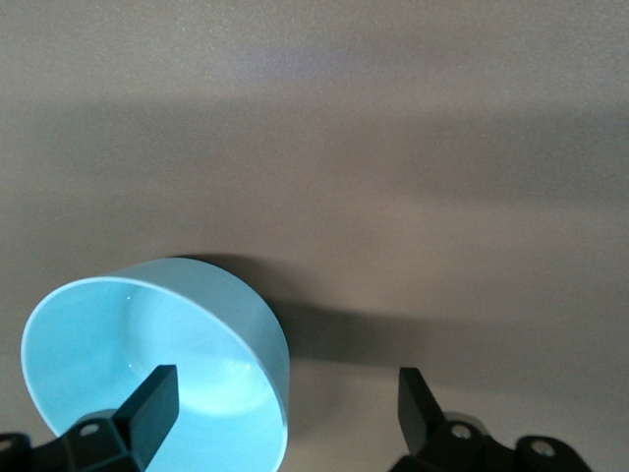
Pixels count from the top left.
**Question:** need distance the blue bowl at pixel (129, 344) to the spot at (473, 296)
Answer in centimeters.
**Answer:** Roughly 17.6 centimeters.

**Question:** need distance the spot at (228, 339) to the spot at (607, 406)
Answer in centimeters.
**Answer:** Roughly 17.4 centimeters.

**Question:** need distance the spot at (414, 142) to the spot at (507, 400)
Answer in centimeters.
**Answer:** Roughly 12.5 centimeters.

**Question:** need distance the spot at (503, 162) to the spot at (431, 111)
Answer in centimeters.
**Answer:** Roughly 3.2 centimeters.

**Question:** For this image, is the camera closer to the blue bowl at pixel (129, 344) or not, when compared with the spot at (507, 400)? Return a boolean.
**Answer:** false

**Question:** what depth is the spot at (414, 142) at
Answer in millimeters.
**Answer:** 141 millimeters, roughly.

